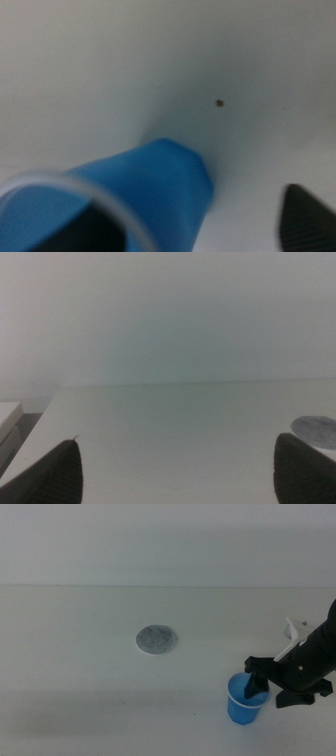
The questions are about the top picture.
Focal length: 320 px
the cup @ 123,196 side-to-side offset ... 28 millimetres to the left
